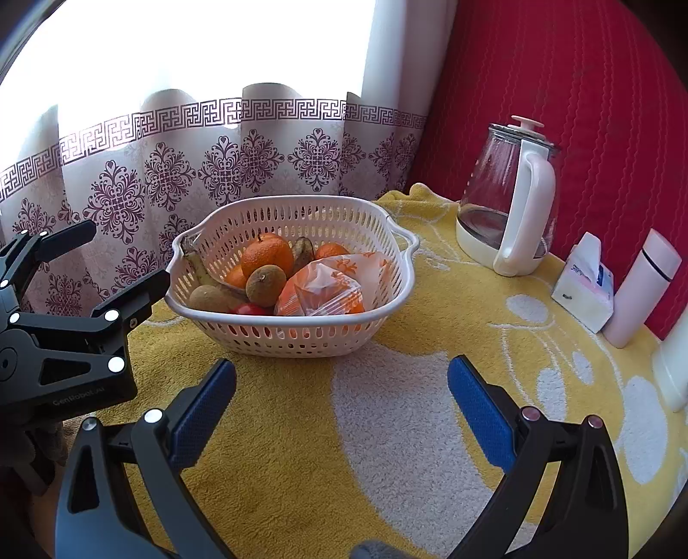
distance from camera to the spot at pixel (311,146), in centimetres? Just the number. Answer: 53.9
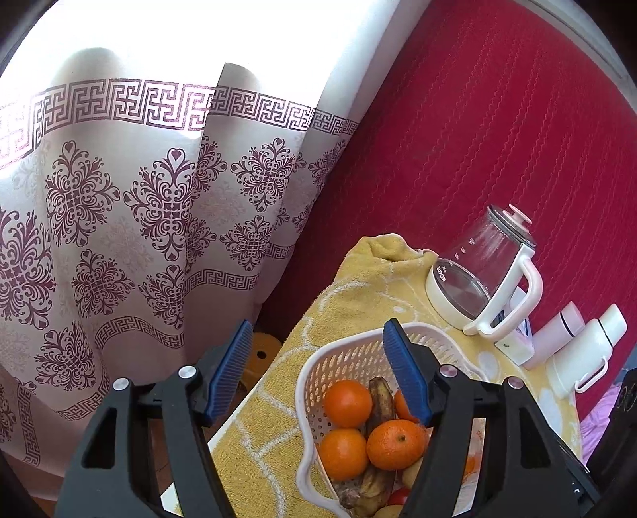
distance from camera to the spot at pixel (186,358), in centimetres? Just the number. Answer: 45.3
